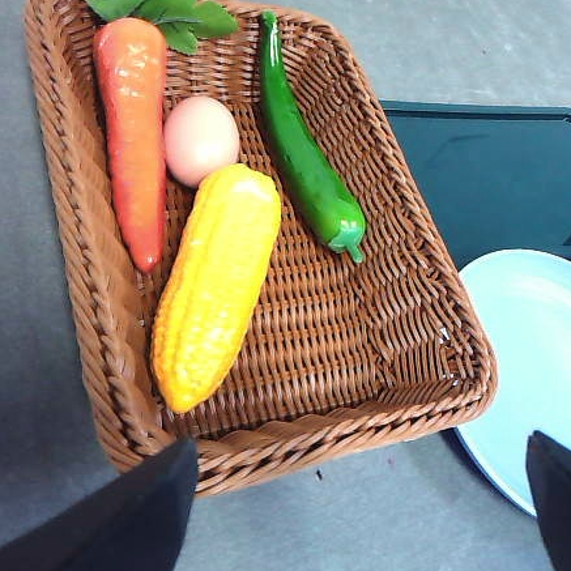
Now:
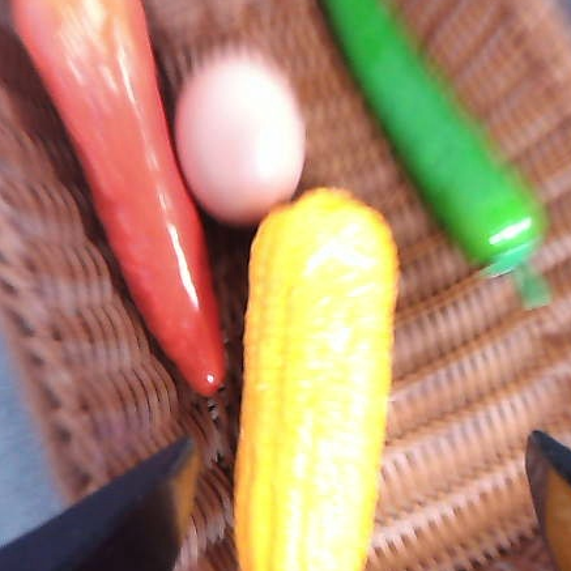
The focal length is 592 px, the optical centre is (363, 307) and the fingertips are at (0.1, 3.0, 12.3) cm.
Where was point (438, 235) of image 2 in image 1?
[308, 235]
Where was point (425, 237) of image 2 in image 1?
[301, 234]
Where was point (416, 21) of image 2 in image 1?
[312, 126]
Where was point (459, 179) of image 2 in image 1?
[324, 194]
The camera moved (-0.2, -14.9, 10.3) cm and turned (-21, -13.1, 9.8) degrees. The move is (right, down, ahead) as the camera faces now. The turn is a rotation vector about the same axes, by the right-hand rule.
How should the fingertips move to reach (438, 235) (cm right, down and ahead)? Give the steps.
Same point in image 1: (308, 235)
Lens distortion: small
With the camera's turn undone = (308, 235) rotated by (21, 13.1, -9.8) degrees = (413, -7)
Disparity in y = -7 - 235 = -242 px
Pixels from centre = -7 - 307 = -314 px
Depth = (focal length * move down - pixels from centre * move ahead) / disparity = (592 * (-14.9) - (-314) * 10.3) / (-242) = (-8820.8 - (-3234.2)) / (-242) = -5586.6 / (-242) = 23.1 cm
Right of the camera = (x - centre x) * depth / focal length = (438 - 363) * 23.1 / 592 = 2.9 cm
Down from the camera = (y - centre y) * depth / focal length = (235 - 307) * 23.1 / 592 = -2.8 cm
Offset = (right, down, depth) - fingertips = (2.9, -2.8, 23.1) - (0.1, 3.0, 12.3) = (2.8, -5.8, 10.8) cm
Between the fingers? no
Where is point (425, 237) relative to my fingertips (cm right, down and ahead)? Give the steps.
Same point in image 1: (301, 234)
Lens distortion: small
With the camera's turn undone = (301, 234) rotated by (21, 13.1, -9.8) degrees = (405, -6)
Disparity in y = -6 - 237 = -243 px
Pixels from centre = -6 - 307 = -313 px
Depth = (focal length * move down - pixels from centre * move ahead) / disparity = (592 * (-14.9) - (-313) * 10.3) / (-243) = (-8820.8 - (-3223.9)) / (-243) = -5596.9 / (-243) = 23.0 cm
Right of the camera = (x - centre x) * depth / focal length = (425 - 363) * 23.0 / 592 = 2.4 cm
Down from the camera = (y - centre y) * depth / focal length = (237 - 307) * 23.0 / 592 = -2.7 cm
Offset = (right, down, depth) - fingertips = (2.4, -2.7, 23.0) - (0.1, 3.0, 12.3) = (2.3, -5.7, 10.7) cm
Between the fingers? no
